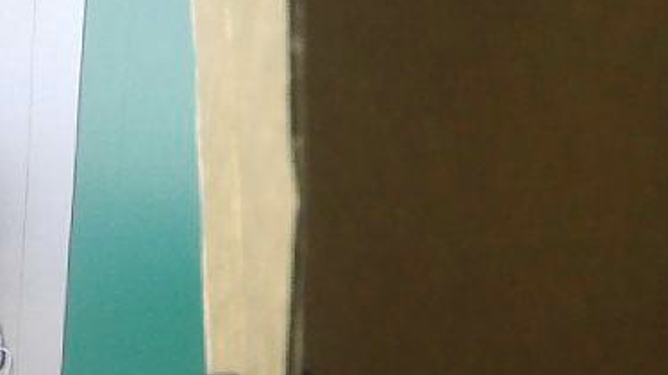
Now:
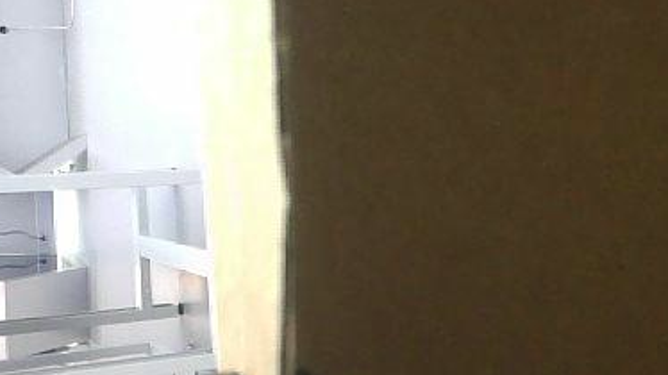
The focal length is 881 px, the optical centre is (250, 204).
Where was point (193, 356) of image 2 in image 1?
out of view
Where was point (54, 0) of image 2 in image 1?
out of view
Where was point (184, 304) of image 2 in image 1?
out of view
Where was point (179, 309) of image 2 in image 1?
out of view
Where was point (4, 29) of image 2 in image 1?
out of view
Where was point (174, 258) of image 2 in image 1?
out of view
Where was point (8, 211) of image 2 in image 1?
out of view
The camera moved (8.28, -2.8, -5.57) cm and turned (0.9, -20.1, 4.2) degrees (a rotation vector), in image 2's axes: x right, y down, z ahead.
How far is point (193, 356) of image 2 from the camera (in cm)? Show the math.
In image 1: out of view, so can't triangulate
Depth by eye ≈ 284.2 cm
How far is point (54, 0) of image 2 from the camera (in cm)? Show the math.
In image 1: out of view, so can't triangulate
Depth by eye ≈ 438.6 cm
